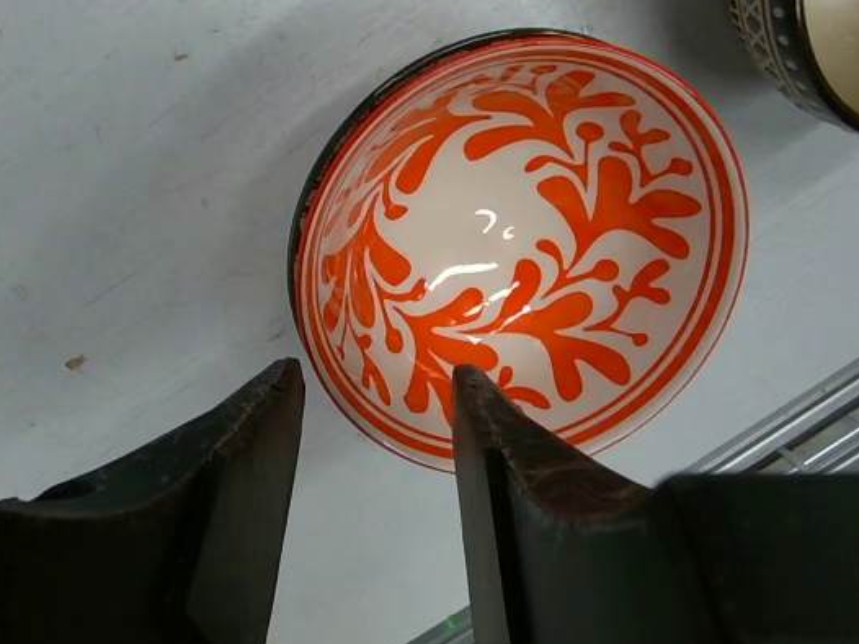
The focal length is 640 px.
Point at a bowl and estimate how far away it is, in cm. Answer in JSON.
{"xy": [525, 211], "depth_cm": 19.7}
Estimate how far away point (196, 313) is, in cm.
21.6
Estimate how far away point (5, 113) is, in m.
0.179
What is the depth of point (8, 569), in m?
0.048
